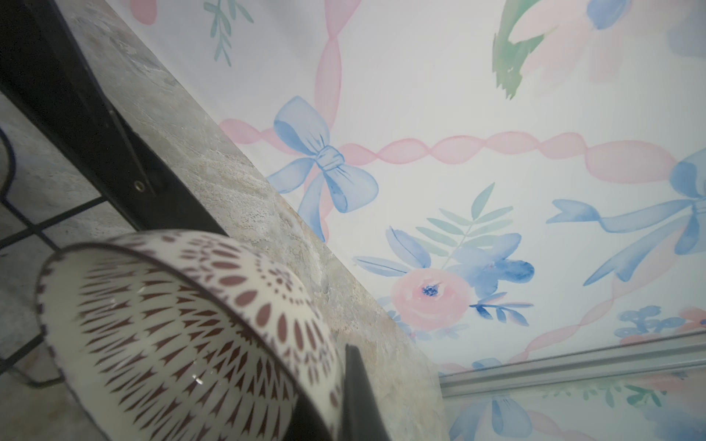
I'm trying to tell which is farther from the camera, the point at (x=470, y=340) or the point at (x=617, y=149). When the point at (x=470, y=340) and the point at (x=617, y=149) are compared by camera distance, the farther is the point at (x=470, y=340).
how about the point at (x=514, y=57), is it farther than 40 cm from the camera
Reply YES or NO. NO
How much distance lies between the point at (x=216, y=362) and the point at (x=377, y=230), point to point? Report lengths in cm. A straight line from the point at (x=216, y=362) to the point at (x=377, y=230) would be 24.6 cm long.
Looking at this photo, what's the depth of the point at (x=558, y=360)? Report lengths in cm. From where the picture was taken, the point at (x=558, y=360) is about 42.9 cm away.
Guess how far the point at (x=216, y=362) is from the lens. Report lengths in cm. The depth of the point at (x=216, y=362) is 12.6 cm.
